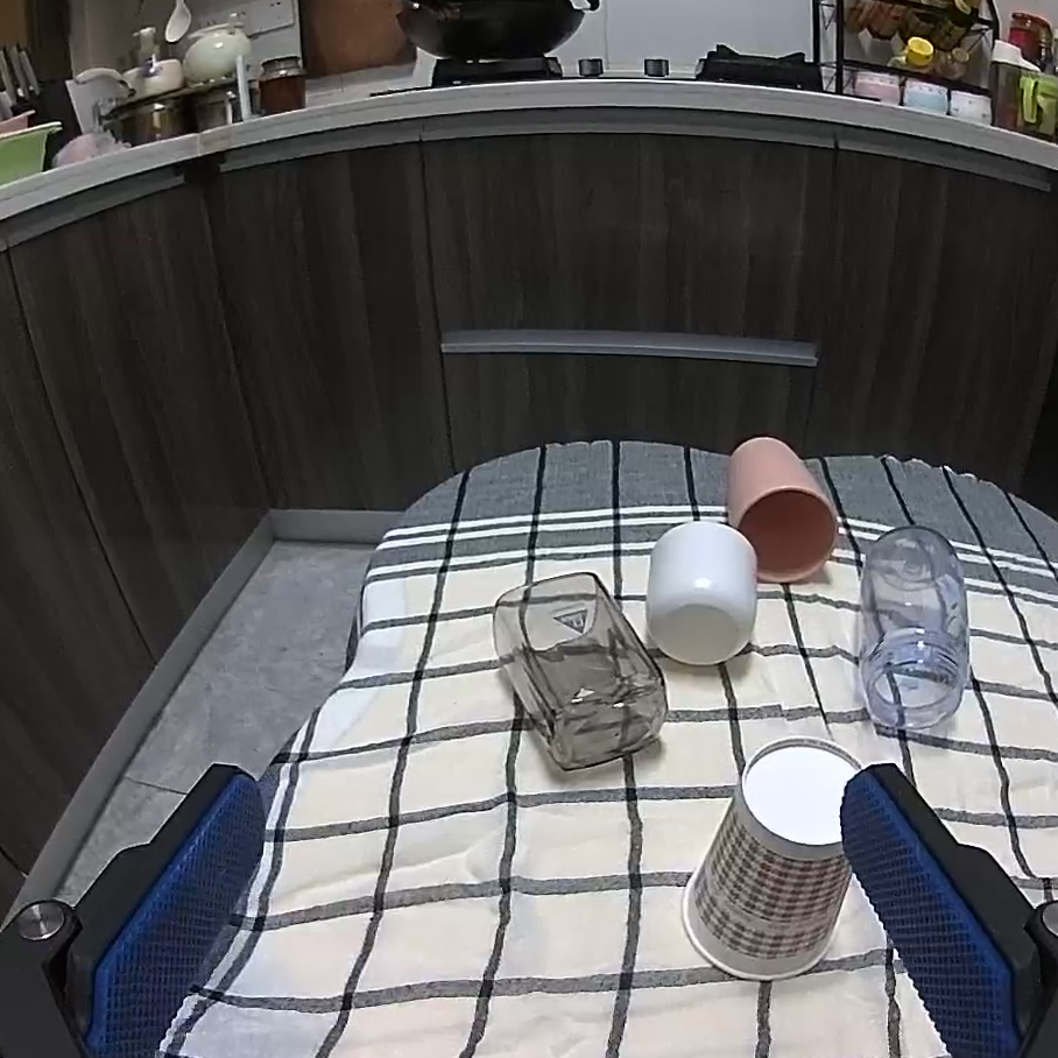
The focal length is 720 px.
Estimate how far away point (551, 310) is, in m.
1.04
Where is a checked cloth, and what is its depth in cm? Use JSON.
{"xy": [459, 1053], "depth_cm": 23.8}
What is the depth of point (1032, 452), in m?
0.99
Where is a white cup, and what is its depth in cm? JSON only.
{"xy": [699, 595], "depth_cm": 38.8}
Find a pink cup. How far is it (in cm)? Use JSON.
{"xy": [777, 507], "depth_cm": 47.3}
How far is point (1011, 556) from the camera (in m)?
0.49
